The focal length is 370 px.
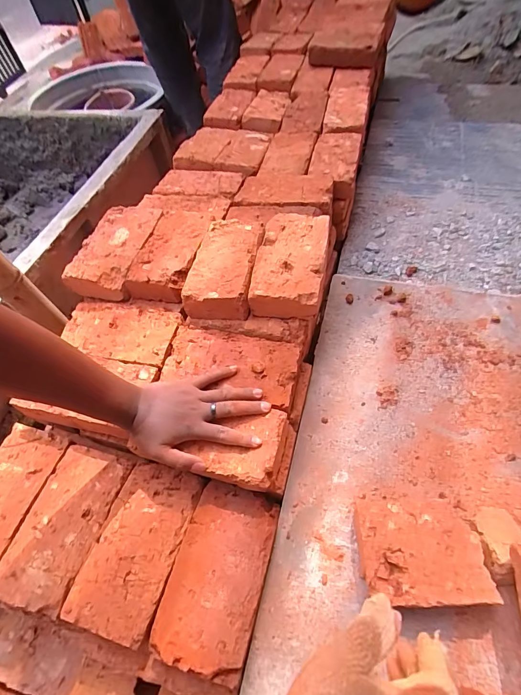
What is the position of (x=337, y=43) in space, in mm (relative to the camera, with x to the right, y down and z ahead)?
(228, -904, 1094)

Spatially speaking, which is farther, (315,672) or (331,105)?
(331,105)

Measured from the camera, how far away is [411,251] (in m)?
0.826

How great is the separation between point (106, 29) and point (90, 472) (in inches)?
72.44

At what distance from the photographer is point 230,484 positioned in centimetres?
49.8

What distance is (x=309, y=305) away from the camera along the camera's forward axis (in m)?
0.533

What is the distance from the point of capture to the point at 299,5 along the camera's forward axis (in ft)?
4.193

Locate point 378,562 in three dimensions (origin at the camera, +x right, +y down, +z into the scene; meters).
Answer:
(0.131, 0.240, 0.410)

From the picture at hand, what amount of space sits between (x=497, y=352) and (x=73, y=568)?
2.219 feet

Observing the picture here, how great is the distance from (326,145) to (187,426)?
72.7 cm

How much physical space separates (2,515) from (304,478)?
411 mm

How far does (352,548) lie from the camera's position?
46.3 cm

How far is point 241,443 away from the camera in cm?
46.7

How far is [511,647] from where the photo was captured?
391 millimetres

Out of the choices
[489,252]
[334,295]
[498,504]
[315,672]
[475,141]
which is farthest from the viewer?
[475,141]

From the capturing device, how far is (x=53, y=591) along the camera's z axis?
0.444 m

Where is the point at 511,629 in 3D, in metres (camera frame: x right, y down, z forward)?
(0.271, 0.305, 0.398)

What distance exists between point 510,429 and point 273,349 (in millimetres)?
353

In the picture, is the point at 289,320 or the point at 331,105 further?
the point at 331,105

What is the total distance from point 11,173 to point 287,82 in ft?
3.657

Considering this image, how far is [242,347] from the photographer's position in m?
0.556

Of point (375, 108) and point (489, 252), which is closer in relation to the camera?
point (489, 252)

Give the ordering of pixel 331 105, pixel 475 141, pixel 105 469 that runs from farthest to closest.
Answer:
1. pixel 475 141
2. pixel 331 105
3. pixel 105 469
